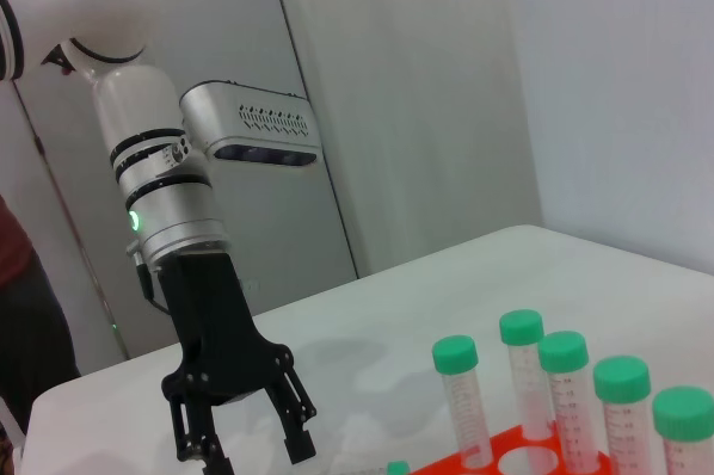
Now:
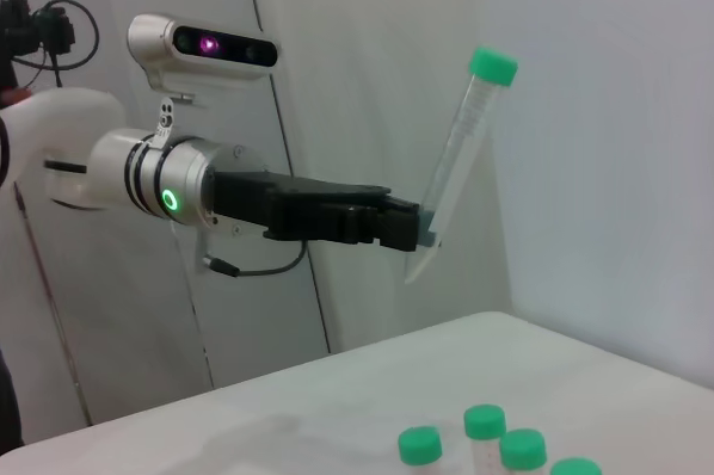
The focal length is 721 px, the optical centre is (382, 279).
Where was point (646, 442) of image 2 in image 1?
[688, 342]
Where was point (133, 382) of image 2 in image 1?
[168, 319]
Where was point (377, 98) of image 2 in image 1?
[390, 10]
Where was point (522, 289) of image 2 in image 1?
[552, 198]
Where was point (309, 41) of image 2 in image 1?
out of view
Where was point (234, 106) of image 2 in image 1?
[243, 32]
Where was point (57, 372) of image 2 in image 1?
[94, 314]
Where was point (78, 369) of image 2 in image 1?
[114, 310]
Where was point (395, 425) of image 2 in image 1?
[429, 342]
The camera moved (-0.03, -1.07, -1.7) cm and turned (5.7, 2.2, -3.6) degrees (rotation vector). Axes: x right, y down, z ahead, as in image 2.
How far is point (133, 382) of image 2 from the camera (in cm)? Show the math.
Match in image 1: (168, 319)
Lens distortion: small
Corrected for the turn = (168, 319) rotated by (-5.7, -2.2, 3.6) degrees = (131, 378)
Shift in y = 378 - 382 = -4 px, too small to triangulate
Depth ~ 209.9 cm
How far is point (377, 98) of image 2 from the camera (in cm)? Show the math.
Match in image 1: (390, 10)
Lens distortion: small
Corrected for the turn = (390, 10) rotated by (-5.7, -2.2, 3.6) degrees = (377, 89)
Shift in y = 89 - 98 = -9 px, too small to triangulate
Depth ~ 144.8 cm
